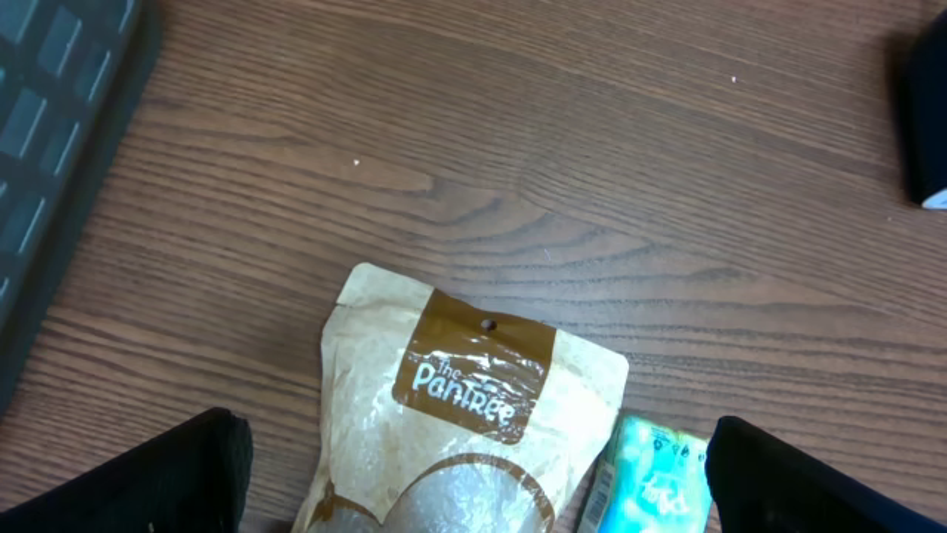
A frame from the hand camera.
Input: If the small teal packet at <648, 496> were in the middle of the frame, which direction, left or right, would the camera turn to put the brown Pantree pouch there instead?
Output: left
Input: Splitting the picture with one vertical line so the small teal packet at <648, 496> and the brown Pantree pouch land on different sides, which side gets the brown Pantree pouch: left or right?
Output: left
